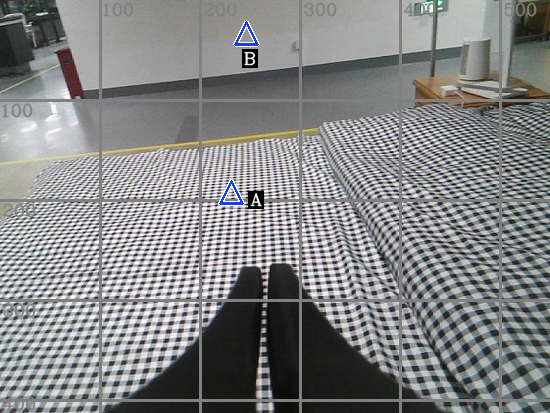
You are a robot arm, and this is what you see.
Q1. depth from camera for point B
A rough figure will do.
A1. The camera is 443 centimetres from point B.

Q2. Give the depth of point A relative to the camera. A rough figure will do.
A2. I'd estimate 118 centimetres.

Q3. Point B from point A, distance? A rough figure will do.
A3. They're about 363 centimetres apart.

